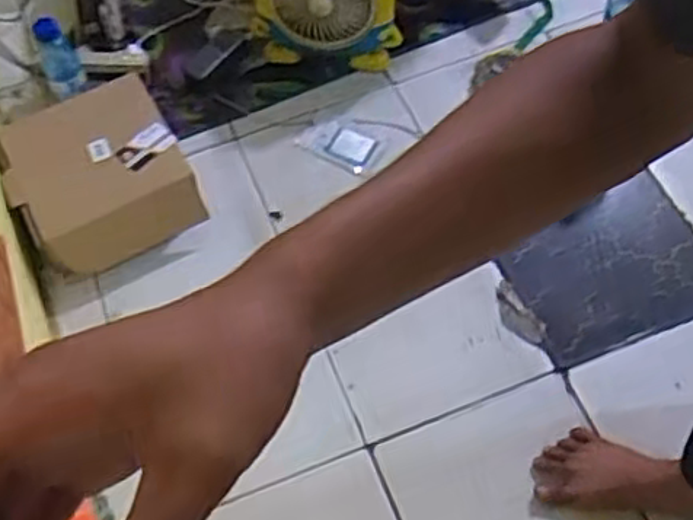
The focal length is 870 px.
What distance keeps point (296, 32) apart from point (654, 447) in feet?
2.984

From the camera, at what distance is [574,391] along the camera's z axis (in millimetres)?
1286

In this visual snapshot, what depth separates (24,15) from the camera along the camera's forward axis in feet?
5.945

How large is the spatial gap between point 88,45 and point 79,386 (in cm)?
147.7

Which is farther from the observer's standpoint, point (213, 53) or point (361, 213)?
point (213, 53)

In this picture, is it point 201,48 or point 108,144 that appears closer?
point 108,144

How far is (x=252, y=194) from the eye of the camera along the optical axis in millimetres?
1490

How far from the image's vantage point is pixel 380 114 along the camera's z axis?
5.166 ft

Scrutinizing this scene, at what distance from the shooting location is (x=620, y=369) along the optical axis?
4.274ft

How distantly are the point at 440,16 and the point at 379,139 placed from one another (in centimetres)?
29.7

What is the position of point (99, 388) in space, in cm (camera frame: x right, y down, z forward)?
(-7.5, 3.9, 26.2)

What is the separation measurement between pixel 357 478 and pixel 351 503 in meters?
0.034

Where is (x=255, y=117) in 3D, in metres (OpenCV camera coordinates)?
(-0.166, -0.260, 1.578)

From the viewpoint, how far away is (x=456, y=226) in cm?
37.4

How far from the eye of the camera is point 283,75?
1643mm

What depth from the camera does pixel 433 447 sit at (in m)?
1.252

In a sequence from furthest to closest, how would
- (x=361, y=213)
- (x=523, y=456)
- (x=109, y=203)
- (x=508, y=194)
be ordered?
(x=109, y=203)
(x=523, y=456)
(x=508, y=194)
(x=361, y=213)

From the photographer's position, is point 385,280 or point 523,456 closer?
point 385,280

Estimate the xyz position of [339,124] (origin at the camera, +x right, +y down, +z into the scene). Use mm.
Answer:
(-12, -242, 1554)

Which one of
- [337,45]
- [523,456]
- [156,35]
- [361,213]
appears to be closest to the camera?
[361,213]

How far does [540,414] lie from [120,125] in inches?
33.17

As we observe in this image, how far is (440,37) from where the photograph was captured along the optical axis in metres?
1.638

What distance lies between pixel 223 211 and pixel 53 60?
412mm
